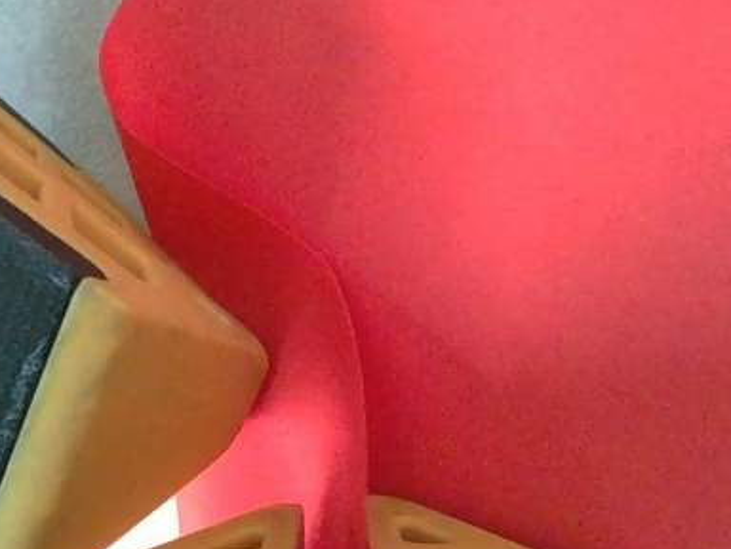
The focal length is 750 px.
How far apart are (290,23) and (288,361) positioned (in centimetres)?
3.9

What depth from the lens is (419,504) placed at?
89mm

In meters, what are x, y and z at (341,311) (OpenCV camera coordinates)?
(-0.003, 0.004, 0.085)

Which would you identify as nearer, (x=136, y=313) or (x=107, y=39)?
(x=136, y=313)

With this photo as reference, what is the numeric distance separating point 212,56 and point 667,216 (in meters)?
0.054

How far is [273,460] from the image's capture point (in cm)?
9.3

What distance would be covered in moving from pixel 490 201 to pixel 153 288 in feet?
0.111

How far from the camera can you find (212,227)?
92mm

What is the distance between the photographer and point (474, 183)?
7.6 cm

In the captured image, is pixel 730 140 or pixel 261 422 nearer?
pixel 730 140

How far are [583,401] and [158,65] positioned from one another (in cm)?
6.4

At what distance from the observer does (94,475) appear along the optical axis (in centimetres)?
6.5

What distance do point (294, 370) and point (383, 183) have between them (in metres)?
0.025

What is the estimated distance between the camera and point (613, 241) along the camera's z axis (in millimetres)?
70

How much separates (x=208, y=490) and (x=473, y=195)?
0.055 m

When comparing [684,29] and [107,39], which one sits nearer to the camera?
[684,29]

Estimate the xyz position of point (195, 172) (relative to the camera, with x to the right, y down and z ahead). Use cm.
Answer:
(-2.1, -1.3, 9.3)

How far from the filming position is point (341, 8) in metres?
0.078

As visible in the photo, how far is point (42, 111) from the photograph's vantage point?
106mm

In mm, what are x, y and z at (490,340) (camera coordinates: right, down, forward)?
(13, 7, 78)

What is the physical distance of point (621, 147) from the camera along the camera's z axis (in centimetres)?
6.8
